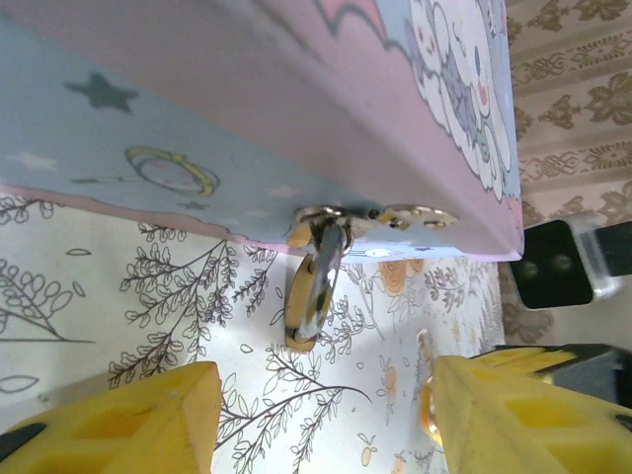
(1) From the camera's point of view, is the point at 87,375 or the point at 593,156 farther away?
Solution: The point at 593,156
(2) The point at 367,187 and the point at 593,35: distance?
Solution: 62.6cm
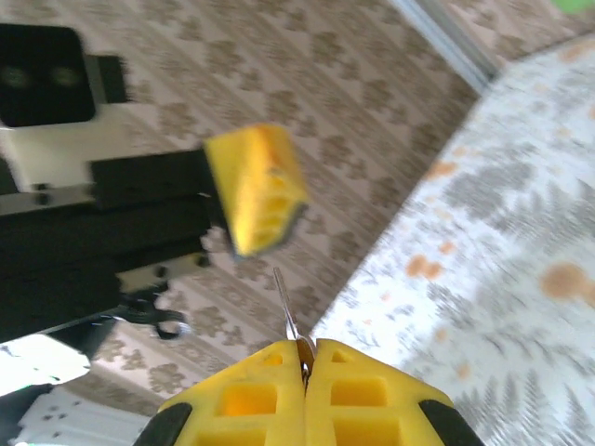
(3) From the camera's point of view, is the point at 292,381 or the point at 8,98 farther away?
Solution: The point at 8,98
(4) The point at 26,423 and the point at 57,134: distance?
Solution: 37.8cm
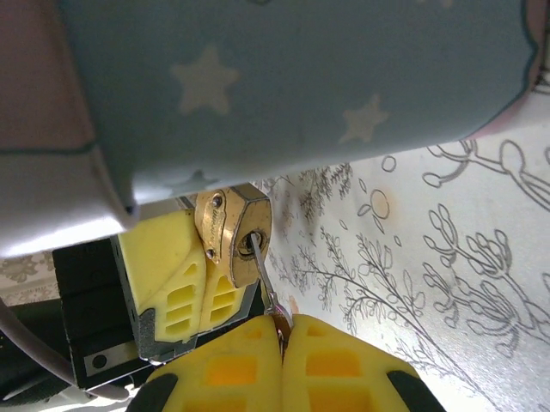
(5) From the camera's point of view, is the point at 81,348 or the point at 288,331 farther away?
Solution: The point at 81,348
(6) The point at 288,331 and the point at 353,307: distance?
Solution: 6.0cm
